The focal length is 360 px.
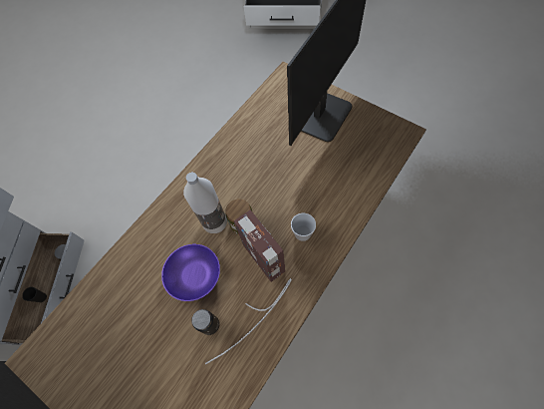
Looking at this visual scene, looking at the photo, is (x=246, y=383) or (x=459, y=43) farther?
(x=459, y=43)

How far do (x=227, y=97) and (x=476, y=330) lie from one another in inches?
76.38

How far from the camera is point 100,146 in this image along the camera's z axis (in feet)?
7.341

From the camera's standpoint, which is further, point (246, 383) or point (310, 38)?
point (246, 383)

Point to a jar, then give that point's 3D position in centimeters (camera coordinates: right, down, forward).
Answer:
(205,322), at (-18.5, 33.0, 99.3)

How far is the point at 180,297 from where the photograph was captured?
111.6 cm

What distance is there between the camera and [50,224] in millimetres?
2015

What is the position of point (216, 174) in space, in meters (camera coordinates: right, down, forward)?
(-0.208, -0.114, 1.347)

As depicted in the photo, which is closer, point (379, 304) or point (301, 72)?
point (301, 72)

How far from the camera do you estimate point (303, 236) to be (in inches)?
44.98

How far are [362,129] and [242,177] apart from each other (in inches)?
20.04

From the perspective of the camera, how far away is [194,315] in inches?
39.52

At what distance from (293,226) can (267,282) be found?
20.2 cm

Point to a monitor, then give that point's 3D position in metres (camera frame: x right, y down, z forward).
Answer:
[326,65], at (0.178, -0.455, 1.167)

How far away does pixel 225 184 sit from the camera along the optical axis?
4.348ft

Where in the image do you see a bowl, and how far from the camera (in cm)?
(190, 272), 117.9 cm

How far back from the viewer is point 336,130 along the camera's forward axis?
4.566ft

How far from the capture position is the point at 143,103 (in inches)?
93.41

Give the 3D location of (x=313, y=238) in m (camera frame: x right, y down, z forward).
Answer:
(0.141, 0.118, 1.209)

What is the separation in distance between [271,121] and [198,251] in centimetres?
60.5
